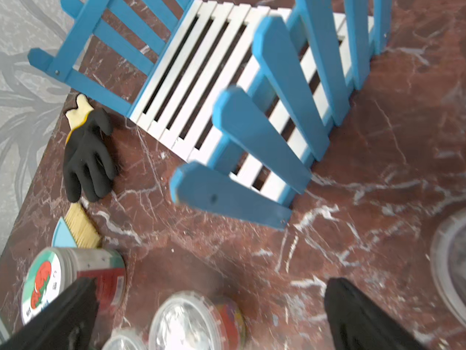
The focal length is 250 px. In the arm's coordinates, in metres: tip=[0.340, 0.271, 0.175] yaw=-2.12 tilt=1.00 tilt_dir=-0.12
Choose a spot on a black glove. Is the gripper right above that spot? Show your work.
Black glove: at (89, 167)
Going straight down, the gripper lands at: (309, 273)
Offset right in the image ≈ -0.326 m
Offset up in the image ≈ 0.139 m
Image right, in the arm's axes = (cos(yaw), sin(yaw)) = (cos(-2.12), sin(-2.12)) = (-0.522, -0.853)
Image up, in the arm's axes = (-sin(yaw), cos(yaw)) = (0.853, -0.522)
Move = offset right * image right + offset up * image up = -0.326 * (-0.522, -0.853) + 0.139 * (0.853, -0.522) = (0.289, 0.206) m
Target = tip + move = (0.340, 0.271) + (0.289, 0.206) = (0.629, 0.477) m
Length of the move = sqrt(0.289^2 + 0.206^2) = 0.355 m
Lined up (within 0.02 m)? 0.355 >= 0.02, so no
